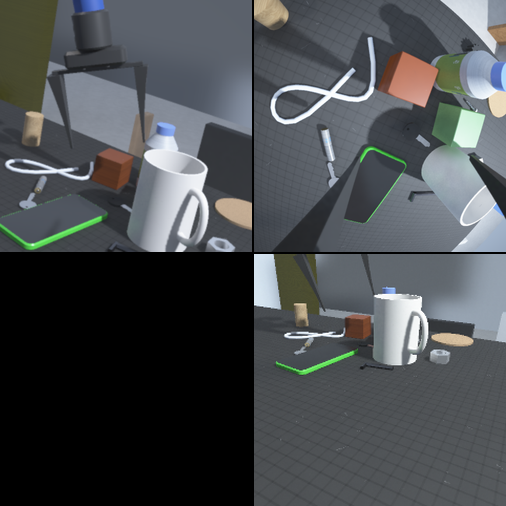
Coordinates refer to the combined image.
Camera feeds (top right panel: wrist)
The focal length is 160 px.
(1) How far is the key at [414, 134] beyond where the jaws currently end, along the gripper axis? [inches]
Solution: That'd be 3.5 inches.
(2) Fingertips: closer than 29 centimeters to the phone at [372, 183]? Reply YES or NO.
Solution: YES
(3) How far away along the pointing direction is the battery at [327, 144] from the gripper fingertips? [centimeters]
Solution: About 4.5 centimeters along the axis.
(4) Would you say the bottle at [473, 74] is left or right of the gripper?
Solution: I'd say right.
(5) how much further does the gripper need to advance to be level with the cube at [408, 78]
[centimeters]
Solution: 3.9 centimeters in the pointing direction.
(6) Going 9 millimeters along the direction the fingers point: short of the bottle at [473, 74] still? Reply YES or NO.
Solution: YES
